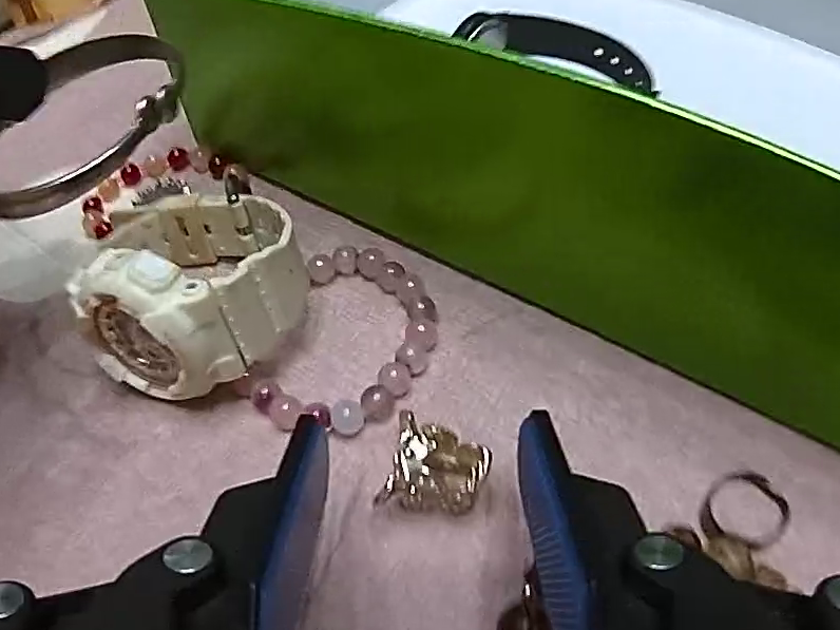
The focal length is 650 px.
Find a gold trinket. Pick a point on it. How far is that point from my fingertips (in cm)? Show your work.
Where the fingertips would meet: at (431, 445), depth ≈ 12.9 cm
Gold trinket: at (436, 479), depth ≈ 13.2 cm
Forward = object depth - fingertip depth = 13.2 - 12.9 = 0.3 cm
Right of the fingertips ≈ 0.1 cm
Down from the fingertips ≈ 0.8 cm
Straight-line distance = √(forward² + right² + down²) = √(0.3² + 0.1² + 0.8²) = 0.9 cm
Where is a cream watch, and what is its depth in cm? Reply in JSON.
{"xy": [183, 310], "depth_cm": 13.5}
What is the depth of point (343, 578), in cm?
12.8
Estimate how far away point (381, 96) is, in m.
0.15
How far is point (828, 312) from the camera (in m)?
0.11
